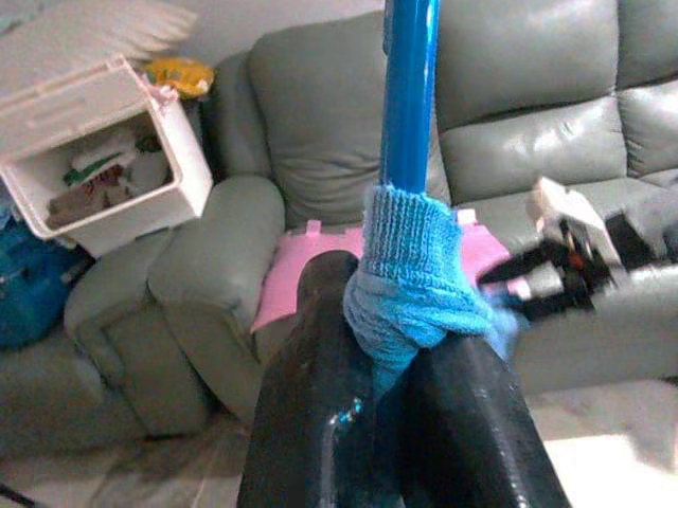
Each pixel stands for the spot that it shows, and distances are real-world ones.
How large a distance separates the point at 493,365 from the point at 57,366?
108.8 centimetres

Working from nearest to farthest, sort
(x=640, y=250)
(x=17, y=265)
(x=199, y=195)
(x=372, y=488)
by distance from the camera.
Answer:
(x=372, y=488) → (x=640, y=250) → (x=17, y=265) → (x=199, y=195)

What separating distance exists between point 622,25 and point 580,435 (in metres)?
1.072

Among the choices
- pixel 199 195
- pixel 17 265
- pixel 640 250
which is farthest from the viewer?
pixel 199 195

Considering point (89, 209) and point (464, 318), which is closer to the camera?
point (464, 318)

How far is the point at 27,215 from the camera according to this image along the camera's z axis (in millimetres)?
914

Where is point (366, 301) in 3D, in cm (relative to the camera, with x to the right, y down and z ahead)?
(0.4, 0.7, 6.5)

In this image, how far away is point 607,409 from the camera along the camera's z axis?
1.062 m

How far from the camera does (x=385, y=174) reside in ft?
0.216

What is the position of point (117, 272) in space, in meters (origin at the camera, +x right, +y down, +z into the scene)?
(-0.488, 0.039, 0.932)

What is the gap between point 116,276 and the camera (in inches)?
36.16

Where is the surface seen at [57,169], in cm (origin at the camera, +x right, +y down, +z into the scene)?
(-69.2, -20.8, 104.3)

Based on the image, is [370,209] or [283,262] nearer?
[370,209]

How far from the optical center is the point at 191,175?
1095mm

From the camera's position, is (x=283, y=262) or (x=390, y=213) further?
(x=283, y=262)

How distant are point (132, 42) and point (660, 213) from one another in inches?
50.28

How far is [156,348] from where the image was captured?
37.39 inches

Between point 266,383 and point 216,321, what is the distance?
875mm

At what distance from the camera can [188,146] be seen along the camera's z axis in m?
1.170

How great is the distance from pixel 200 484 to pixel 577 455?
88.4 centimetres

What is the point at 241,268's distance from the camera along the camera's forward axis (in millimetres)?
923

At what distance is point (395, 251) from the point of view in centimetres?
6.4

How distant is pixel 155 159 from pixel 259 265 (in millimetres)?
383
